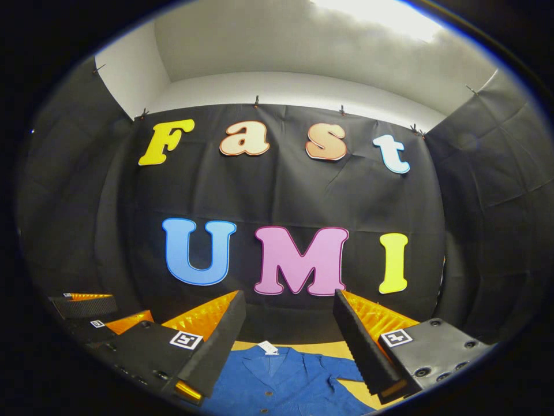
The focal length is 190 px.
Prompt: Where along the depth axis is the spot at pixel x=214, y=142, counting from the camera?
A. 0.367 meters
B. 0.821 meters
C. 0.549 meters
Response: B. 0.821 meters

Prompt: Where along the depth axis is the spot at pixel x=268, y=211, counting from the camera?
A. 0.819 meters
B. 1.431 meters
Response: A. 0.819 meters

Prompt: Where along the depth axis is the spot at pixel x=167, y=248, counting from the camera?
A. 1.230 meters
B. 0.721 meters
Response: B. 0.721 meters

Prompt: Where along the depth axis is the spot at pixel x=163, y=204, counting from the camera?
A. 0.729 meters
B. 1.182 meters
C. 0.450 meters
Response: A. 0.729 meters

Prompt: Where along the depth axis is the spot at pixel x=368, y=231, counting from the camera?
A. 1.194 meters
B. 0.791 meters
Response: B. 0.791 meters

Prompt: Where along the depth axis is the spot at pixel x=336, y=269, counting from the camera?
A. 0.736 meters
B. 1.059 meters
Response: A. 0.736 meters

